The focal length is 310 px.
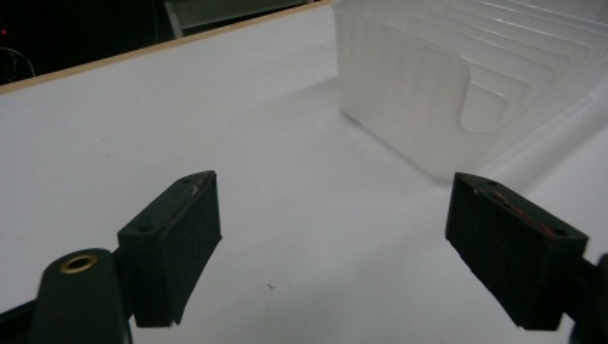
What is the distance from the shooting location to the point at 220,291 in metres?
0.173

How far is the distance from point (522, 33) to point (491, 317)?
25.4cm

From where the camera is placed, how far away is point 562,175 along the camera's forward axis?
223mm

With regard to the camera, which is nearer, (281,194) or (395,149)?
(281,194)

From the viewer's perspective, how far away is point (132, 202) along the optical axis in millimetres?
221

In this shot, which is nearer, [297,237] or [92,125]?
[297,237]

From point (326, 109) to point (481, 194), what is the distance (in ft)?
0.717

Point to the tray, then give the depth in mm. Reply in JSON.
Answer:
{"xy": [466, 79], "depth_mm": 164}

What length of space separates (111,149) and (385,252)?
0.236 metres

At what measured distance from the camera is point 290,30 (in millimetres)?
427

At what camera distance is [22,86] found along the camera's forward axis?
349 mm

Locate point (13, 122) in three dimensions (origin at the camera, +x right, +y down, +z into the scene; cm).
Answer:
(-27.9, -4.8, 29.7)

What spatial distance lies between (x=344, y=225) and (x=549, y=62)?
8.76 inches

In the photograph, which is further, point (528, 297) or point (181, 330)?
point (181, 330)

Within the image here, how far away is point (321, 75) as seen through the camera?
33.7 centimetres

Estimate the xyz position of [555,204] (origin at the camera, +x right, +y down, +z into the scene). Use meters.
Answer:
(0.167, 0.021, 0.206)

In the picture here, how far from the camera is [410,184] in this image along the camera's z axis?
22.3cm

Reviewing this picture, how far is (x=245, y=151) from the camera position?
255 mm
